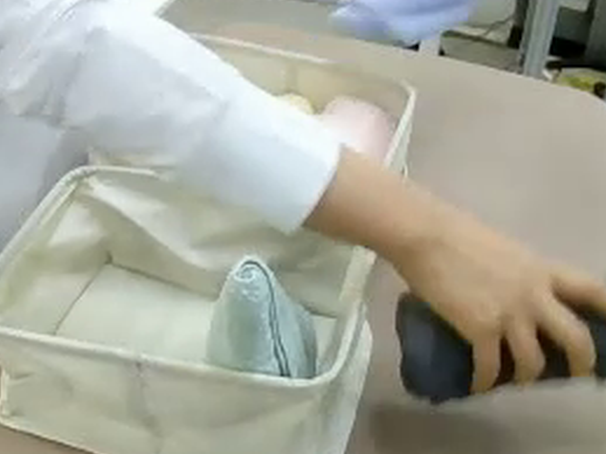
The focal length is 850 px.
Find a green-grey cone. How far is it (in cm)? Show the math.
Pixel: (260, 324)
Edge pixels: (259, 374), (275, 274)
Size in the image = sqrt((275 - 259)^2 + (374 - 274)^2) = 101 px
Physical size ≈ 6.7 cm
Distance = focal length * physical size / size in the image = 850 * 6.7 / 101 = 56.4 cm
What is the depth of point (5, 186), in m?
0.76
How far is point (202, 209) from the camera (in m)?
0.73
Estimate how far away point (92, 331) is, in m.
0.75
